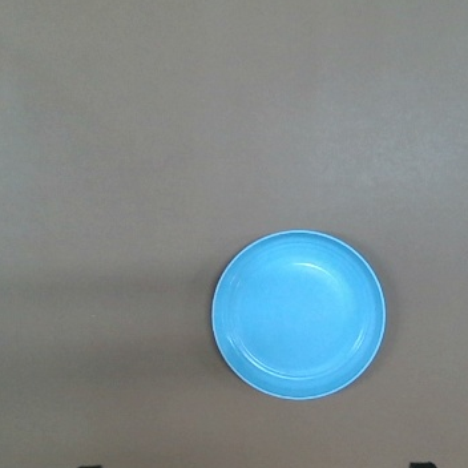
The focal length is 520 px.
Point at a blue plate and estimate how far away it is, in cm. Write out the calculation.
Location: (299, 298)
Edges: (213, 315), (384, 315)
Span in the image = 384 - 213 = 171 px
Physical span ≈ 19.6 cm
Distance from the camera = focal length · physical span / span in the image = 520 · 19.6 / 171 = 59.6 cm
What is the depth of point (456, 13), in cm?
55.6
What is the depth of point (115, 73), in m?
0.57
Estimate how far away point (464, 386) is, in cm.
61.9
